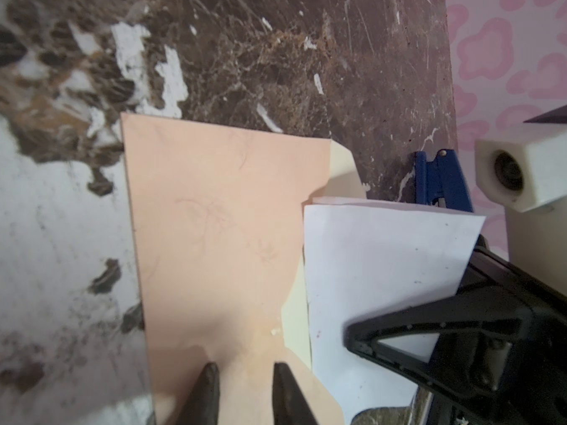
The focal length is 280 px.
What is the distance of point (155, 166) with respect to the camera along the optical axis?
0.082m

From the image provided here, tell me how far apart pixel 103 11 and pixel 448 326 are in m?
0.189

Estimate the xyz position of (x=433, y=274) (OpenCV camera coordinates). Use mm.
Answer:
(77, 31, 160)

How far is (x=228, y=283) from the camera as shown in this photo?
0.103 metres

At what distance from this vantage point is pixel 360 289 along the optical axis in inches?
6.31

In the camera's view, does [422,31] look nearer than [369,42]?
No

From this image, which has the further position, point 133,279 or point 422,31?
point 422,31

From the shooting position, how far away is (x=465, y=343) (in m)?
0.166

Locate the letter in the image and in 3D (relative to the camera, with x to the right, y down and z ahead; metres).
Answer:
[374,272], at (0.047, 0.030, 0.158)

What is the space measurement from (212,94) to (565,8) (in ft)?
2.098

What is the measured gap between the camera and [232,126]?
0.359 ft

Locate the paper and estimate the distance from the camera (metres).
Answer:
[214, 246], 0.099 metres

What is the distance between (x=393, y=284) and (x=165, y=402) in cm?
12.4

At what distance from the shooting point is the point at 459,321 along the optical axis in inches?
6.08

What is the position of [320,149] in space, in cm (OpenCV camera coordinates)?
(1.9, -3.3, 16.1)

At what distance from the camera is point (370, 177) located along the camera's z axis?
219 mm

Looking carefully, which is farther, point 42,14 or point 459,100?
point 459,100

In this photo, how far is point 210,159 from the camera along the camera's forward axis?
100 millimetres

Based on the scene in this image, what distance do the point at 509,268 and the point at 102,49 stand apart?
21.8 cm
